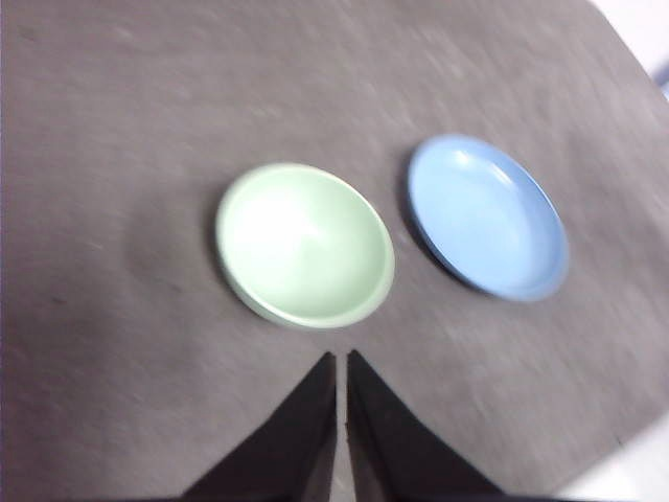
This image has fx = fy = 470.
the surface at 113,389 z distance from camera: 30.1 centimetres
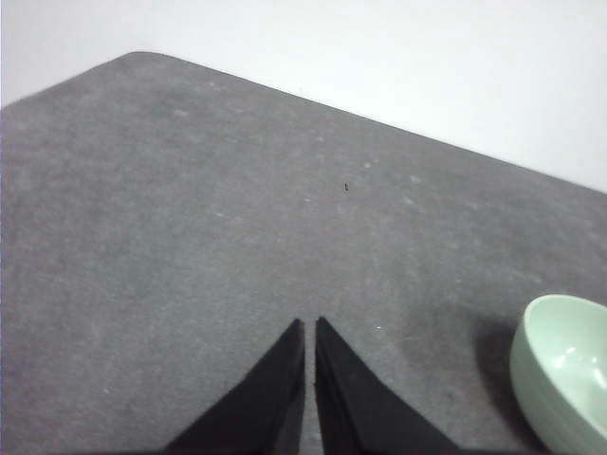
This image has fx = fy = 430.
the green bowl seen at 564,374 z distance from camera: 30.5 centimetres
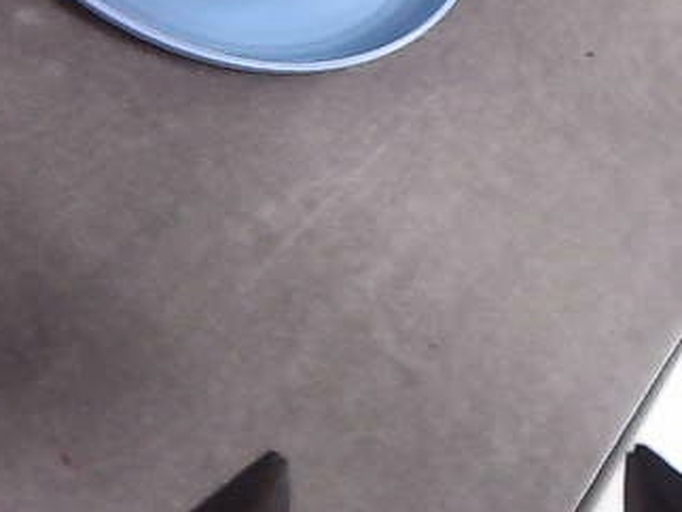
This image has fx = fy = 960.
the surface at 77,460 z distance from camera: 30.3 centimetres
